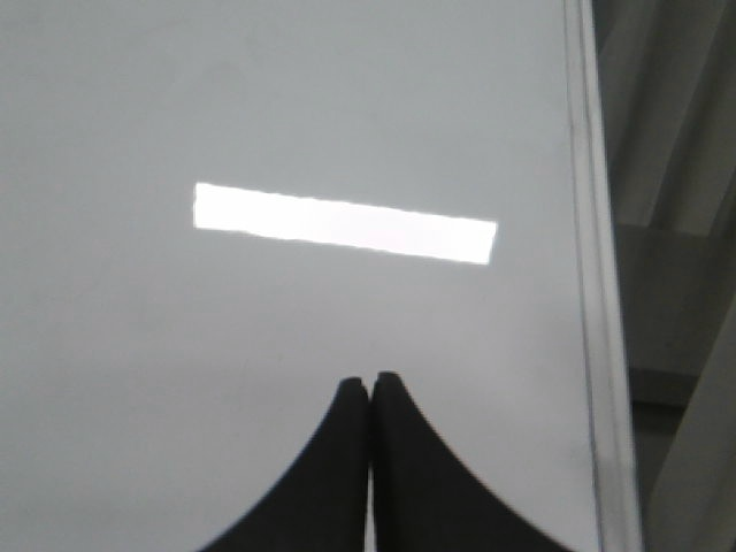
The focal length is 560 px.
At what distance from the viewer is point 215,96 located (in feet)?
1.032

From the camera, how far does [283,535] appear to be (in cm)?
6.4

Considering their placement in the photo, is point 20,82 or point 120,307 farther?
point 20,82

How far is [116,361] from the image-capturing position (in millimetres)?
259

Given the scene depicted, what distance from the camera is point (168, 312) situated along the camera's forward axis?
0.270 m

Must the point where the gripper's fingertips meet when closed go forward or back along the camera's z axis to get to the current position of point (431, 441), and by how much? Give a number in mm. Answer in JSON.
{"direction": "back", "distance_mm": 30}

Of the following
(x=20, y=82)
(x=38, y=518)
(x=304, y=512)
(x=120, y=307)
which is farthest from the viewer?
(x=20, y=82)

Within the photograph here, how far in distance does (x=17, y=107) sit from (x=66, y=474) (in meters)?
0.184

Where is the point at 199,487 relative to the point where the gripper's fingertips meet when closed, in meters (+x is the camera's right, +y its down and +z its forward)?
(-0.077, 0.066, 0.131)

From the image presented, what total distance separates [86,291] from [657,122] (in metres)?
0.881

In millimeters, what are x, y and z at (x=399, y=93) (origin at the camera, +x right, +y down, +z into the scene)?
(16, -102, 337)

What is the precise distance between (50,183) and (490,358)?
0.238 metres

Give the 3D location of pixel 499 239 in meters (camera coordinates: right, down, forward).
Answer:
(0.071, -0.014, 0.316)

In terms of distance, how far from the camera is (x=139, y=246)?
0.914 feet

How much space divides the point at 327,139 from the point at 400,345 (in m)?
0.123

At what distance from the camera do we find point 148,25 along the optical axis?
1.055 ft

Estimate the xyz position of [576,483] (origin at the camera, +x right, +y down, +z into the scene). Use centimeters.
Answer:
(9.9, 10.7, 27.6)

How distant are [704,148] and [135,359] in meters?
0.930

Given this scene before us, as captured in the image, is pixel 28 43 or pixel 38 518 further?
pixel 28 43

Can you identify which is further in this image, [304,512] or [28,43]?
[28,43]

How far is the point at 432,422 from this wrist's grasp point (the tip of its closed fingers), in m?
0.167

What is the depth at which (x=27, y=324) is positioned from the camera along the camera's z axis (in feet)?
0.845

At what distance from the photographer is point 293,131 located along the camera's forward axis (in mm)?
316

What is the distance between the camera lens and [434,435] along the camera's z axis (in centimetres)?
8.9

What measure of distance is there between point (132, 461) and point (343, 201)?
161mm

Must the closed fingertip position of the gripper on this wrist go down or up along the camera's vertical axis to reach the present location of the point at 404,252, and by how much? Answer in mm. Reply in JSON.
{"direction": "up", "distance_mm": 38}

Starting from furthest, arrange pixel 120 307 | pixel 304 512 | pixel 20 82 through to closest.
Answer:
pixel 20 82, pixel 120 307, pixel 304 512
